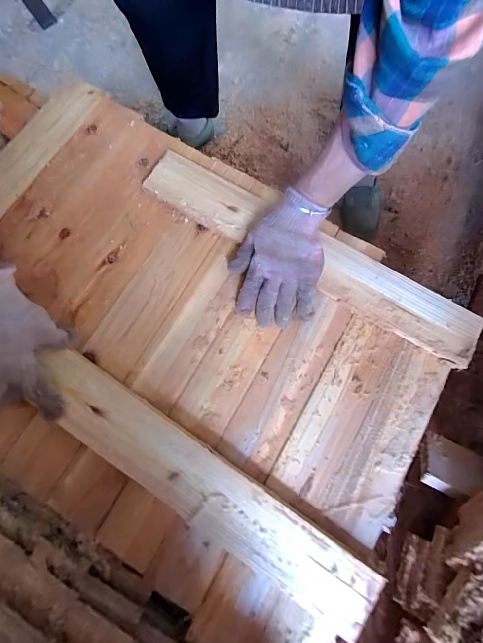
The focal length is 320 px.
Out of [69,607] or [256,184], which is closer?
[69,607]

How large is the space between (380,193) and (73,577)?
915 mm

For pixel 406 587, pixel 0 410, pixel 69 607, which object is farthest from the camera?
pixel 0 410

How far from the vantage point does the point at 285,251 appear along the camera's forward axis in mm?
392

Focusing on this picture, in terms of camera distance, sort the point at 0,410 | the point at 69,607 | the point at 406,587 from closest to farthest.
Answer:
the point at 69,607, the point at 406,587, the point at 0,410

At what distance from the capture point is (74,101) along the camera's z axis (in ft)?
1.713

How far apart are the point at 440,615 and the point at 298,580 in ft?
0.470

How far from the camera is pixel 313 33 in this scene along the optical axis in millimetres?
901

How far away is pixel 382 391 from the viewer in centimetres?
41.4

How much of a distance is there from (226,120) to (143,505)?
928 mm

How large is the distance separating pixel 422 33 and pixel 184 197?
332 millimetres

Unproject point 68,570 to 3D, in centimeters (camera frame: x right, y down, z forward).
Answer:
(-17.9, 26.1, 38.2)

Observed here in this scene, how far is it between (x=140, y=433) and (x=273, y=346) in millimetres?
192

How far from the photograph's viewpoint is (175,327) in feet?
1.479

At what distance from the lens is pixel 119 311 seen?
1.517 ft

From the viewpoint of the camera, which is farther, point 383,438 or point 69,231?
point 69,231

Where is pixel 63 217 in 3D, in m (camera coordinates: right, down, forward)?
(-0.257, -0.156, 0.486)

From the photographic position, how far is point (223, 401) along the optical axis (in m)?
0.429

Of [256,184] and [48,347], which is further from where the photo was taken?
[256,184]

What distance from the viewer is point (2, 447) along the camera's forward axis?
0.444 metres

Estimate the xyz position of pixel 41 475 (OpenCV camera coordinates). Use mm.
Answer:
(-241, 185, 436)

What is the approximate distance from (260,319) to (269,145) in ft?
2.150

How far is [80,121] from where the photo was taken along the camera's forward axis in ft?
1.683
